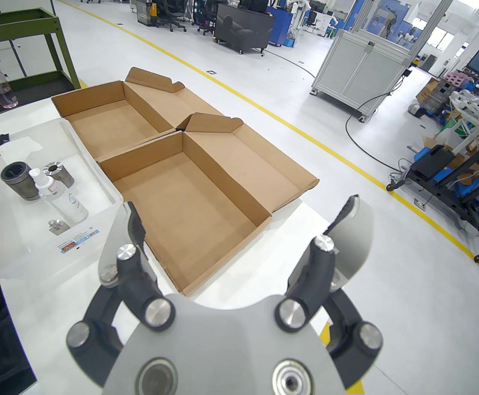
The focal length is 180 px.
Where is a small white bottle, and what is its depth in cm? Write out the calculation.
Location: (54, 191)
Edges: (50, 203), (65, 185)
Size in pixels = sqrt((65 - 50)^2 + (203 - 185)^2) = 23 px
Real size: about 3.7 cm
Distance from the camera = focal length * real size / size in pixels = 180 * 3.7 / 23 = 29.0 cm
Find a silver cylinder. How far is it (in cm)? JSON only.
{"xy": [55, 169], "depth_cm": 37.2}
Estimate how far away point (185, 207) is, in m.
0.418
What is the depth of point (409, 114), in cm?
334.6
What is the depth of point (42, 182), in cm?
26.5
